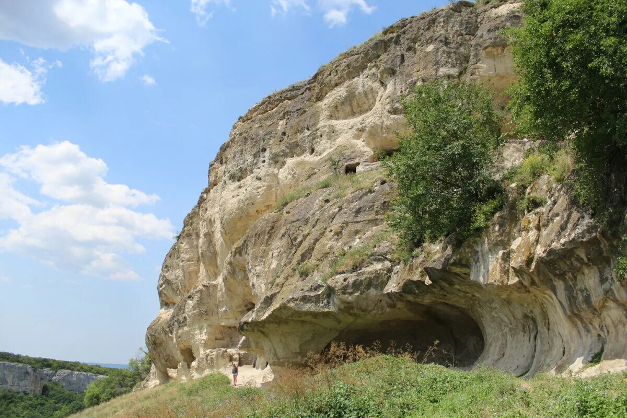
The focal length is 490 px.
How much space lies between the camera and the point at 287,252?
56.2 feet

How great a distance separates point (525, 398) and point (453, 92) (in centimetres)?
1024

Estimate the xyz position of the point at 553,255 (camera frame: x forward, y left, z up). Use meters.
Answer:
(8.87, -4.33, -0.84)

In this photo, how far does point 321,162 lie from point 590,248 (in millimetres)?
13882

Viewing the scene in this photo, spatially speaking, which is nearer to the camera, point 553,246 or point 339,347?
point 553,246

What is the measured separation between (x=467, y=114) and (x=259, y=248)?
385 inches

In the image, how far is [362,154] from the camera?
20062 millimetres

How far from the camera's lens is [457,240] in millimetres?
11641

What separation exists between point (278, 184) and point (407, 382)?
46.5 ft

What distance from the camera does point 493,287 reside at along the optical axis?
1055 cm

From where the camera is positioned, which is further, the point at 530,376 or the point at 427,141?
the point at 427,141

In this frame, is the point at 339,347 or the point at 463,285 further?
the point at 339,347

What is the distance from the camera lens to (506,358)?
11.3 meters

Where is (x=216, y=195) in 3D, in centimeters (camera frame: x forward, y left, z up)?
(2758, 544, 75)

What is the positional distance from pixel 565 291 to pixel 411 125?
25.6ft

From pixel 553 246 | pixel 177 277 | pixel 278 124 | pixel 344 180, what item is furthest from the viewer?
pixel 177 277

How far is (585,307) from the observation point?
873 centimetres

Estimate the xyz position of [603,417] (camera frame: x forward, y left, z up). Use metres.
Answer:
(6.23, -3.68, -2.65)

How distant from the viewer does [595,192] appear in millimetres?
8492

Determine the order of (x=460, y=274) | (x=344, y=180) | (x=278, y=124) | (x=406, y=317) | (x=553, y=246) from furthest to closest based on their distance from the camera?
(x=278, y=124) > (x=344, y=180) > (x=406, y=317) > (x=460, y=274) > (x=553, y=246)

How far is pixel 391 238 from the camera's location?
14008mm

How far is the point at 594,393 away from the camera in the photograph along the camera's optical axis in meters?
6.70

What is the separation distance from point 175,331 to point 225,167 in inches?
367
